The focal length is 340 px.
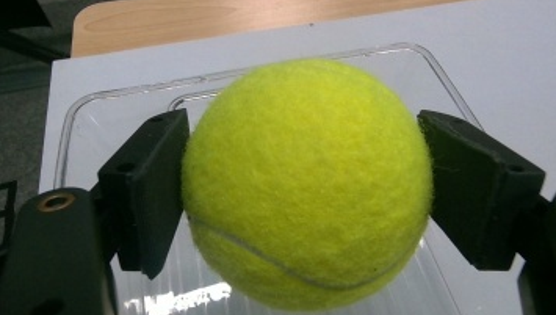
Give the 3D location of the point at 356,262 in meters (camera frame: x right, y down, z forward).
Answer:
(0.015, 0.020, 0.063)

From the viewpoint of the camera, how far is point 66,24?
131.3 centimetres

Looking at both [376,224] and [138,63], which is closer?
[376,224]

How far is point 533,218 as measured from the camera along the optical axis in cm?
7.3

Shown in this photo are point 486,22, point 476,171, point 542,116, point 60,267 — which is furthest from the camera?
point 486,22

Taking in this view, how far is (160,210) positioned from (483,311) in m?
0.17

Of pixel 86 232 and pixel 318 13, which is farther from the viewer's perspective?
pixel 318 13

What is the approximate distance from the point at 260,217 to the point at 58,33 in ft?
5.09

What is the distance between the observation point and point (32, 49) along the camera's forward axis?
3.649 ft

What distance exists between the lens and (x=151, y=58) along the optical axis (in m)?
0.26

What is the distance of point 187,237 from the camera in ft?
0.61

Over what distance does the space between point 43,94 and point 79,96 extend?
1.09m

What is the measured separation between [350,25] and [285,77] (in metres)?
0.24

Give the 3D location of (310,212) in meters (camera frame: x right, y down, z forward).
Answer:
(0.006, 0.010, 0.060)

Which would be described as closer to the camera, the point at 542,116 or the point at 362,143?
the point at 362,143

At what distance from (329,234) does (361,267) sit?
0.033ft

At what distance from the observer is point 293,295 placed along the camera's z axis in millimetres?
67

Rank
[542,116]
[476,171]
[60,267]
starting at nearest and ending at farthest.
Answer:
[60,267], [476,171], [542,116]

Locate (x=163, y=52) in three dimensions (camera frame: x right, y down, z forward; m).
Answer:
(-0.088, -0.081, 0.264)

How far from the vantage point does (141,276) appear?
17.5cm

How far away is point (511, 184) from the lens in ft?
0.24

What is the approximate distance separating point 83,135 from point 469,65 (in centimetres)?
26.3

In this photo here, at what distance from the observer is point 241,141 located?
0.06 metres
